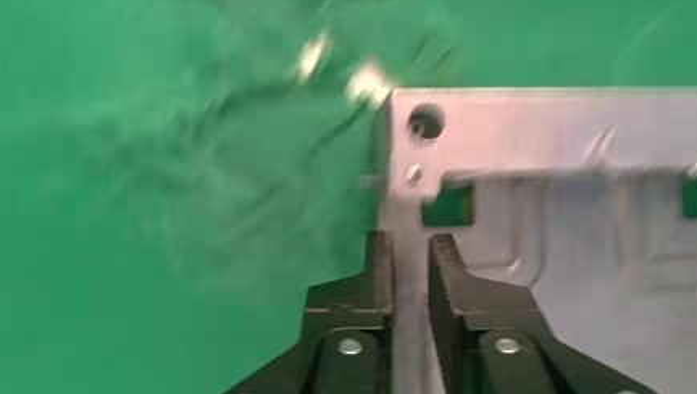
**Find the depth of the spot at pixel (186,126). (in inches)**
Approx. 7.1 in

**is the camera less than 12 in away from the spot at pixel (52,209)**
Yes

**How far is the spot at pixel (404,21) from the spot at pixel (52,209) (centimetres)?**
Approx. 10.1 cm

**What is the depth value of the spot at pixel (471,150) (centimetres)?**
Approx. 15.5 cm

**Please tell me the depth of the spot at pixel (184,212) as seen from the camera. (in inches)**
Approx. 7.1 in

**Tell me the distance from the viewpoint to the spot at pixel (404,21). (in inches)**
Approx. 7.3 in

